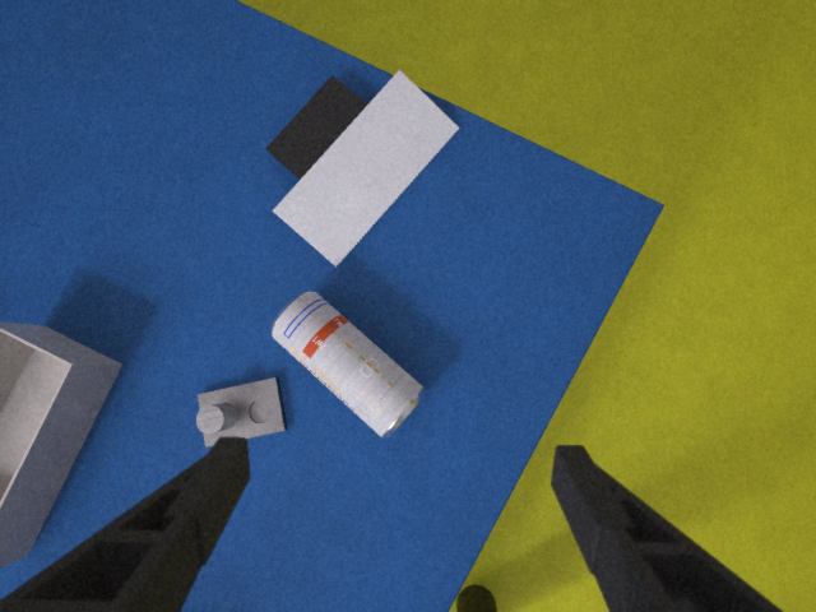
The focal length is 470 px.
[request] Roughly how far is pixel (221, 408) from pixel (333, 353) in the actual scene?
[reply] 11.2 cm.
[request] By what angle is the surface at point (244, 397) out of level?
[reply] 0 deg.
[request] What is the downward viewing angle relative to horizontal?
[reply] 81 deg.
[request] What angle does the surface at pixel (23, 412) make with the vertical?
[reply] 90 deg.
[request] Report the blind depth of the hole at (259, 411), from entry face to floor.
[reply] 0.4 cm.
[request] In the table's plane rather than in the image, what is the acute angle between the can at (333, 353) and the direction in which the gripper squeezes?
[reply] 40 deg.
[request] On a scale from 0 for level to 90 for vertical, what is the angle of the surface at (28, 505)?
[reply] 90 deg.
